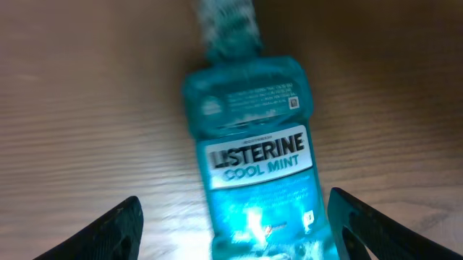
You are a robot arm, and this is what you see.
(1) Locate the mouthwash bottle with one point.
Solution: <249, 144>
